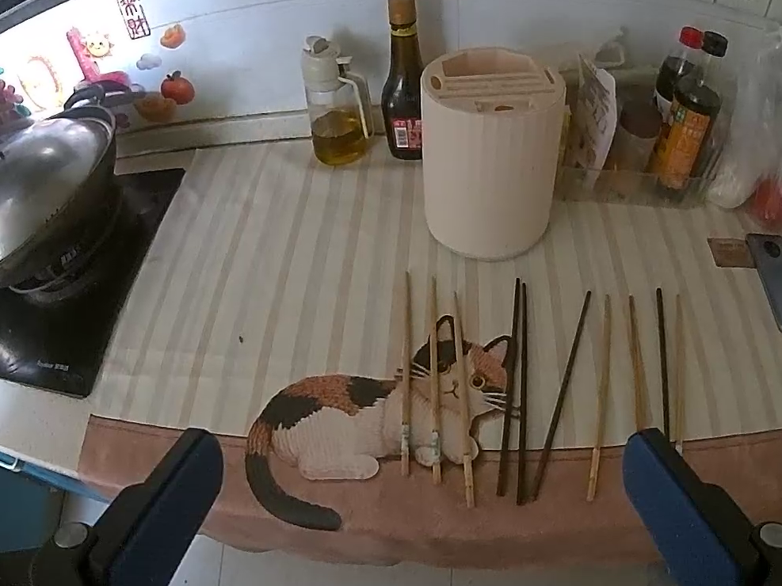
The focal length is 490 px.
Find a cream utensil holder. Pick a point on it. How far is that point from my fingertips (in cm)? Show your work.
Where the fingertips would meet: pixel (418, 414), depth ≈ 13.1 cm
Cream utensil holder: pixel (487, 165), depth ≈ 42.0 cm
Ahead = object depth − fingertip depth = 42.0 − 13.1 = 28.9 cm
Right of the fingertips ≈ 6.1 cm
Down from the fingertips ≈ -14.4 cm
Total distance = √(ahead² + right² + down²) = √(28.9² + 6.1² + (-14.4)²) = 32.9 cm
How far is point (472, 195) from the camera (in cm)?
45.4
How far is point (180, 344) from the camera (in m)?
0.48
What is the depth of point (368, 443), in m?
0.42
